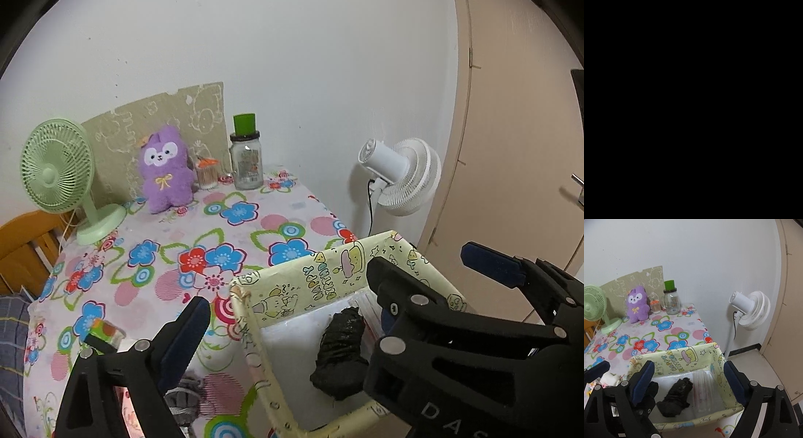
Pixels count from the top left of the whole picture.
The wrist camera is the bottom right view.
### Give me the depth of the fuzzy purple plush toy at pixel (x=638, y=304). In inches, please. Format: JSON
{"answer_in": 20.1}

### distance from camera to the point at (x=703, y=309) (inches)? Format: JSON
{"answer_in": 29.4}

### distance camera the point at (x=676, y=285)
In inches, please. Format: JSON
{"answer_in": 24.3}

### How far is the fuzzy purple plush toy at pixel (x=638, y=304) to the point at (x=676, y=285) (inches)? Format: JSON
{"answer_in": 10.4}

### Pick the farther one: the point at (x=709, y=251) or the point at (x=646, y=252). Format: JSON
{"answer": "point at (x=709, y=251)"}

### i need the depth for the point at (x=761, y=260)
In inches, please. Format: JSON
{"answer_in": 22.8}

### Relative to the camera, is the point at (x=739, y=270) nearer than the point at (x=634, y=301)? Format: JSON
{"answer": false}

